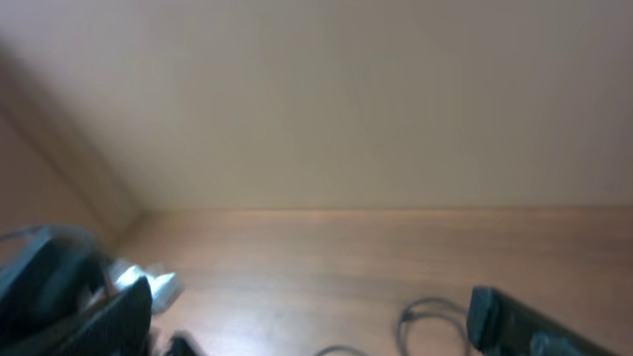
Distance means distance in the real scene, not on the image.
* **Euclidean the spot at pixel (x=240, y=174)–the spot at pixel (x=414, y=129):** 441 mm.
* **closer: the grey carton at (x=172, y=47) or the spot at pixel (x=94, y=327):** No grey carton in this image.
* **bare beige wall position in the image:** (x=348, y=96)
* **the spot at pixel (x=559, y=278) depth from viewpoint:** 500 mm.
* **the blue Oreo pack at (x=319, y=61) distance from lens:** Can't see any blue Oreo pack.
